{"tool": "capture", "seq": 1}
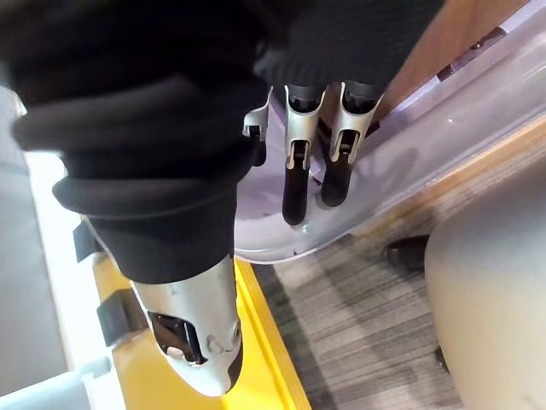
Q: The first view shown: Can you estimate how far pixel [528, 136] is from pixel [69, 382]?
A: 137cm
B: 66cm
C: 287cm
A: A
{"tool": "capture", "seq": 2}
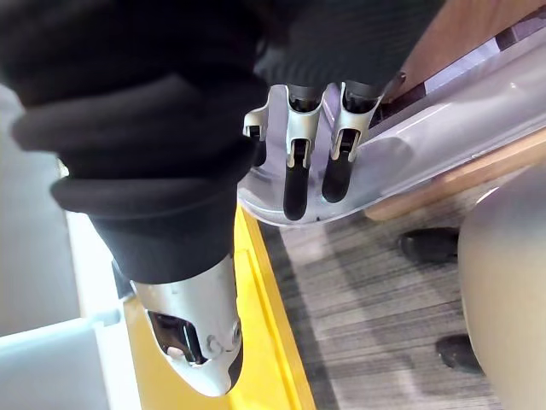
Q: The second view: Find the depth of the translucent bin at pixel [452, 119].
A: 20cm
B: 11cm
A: B
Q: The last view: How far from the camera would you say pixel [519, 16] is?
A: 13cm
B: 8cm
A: A
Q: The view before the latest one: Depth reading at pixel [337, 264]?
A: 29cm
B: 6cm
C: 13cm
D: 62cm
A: D
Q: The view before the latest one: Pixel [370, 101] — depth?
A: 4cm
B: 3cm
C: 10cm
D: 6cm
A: C
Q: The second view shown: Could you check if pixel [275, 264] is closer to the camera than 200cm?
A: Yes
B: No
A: A
